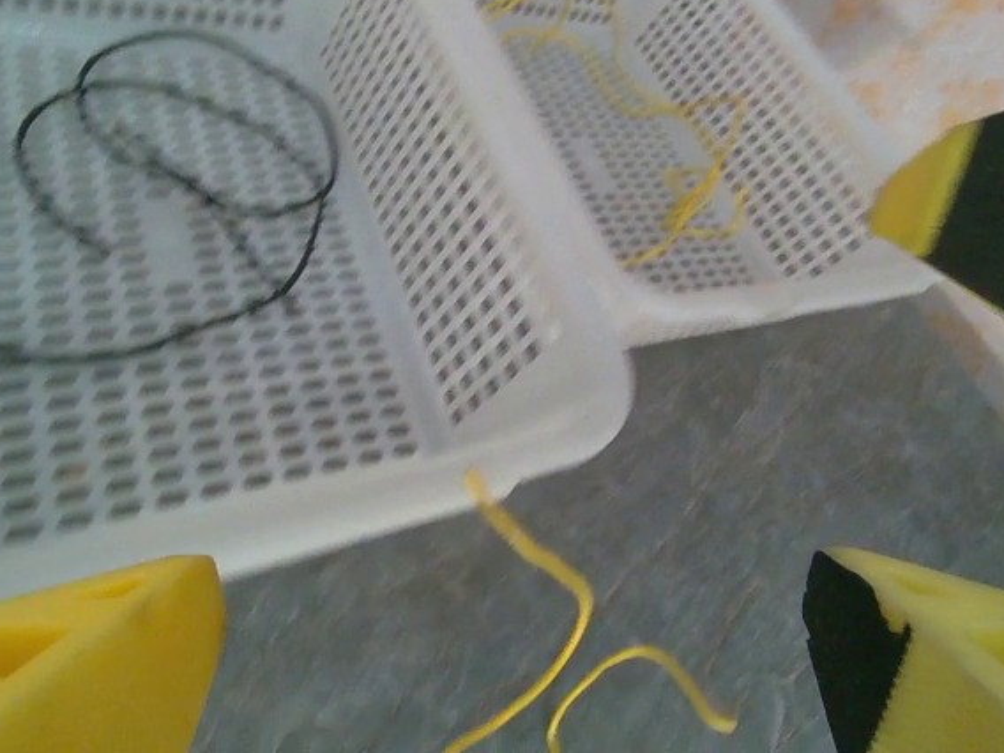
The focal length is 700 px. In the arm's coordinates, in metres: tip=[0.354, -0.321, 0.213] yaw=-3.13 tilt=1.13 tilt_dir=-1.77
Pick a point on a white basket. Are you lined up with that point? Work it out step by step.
White basket: pixel (444, 345)
Where the gripper would land, going straight down: (285, 739)
Gap right in the image ≈ 0.038 m
Gap up in the image ≈ 0.154 m
Image right, in the arm's axes = (cos(yaw), sin(yaw)) = (cos(-3.13), sin(-3.13)) = (-1.000, -0.012)
Image up, in the arm's axes = (-sin(yaw), cos(yaw)) = (0.012, -1.000)
Move = gap right × image right + gap up × image up = 0.038 × (-1.000, -0.012) + 0.154 × (0.012, -1.000) = (-0.036, -0.154) m
New position = tip + move = (0.354, -0.321) + (-0.036, -0.154) = (0.318, -0.475) m
Length of the move = √((-0.036)² + (-0.154)²) = 0.158 m
Lined up (within 0.02 m)? 0.158 ≥ 0.02, so no
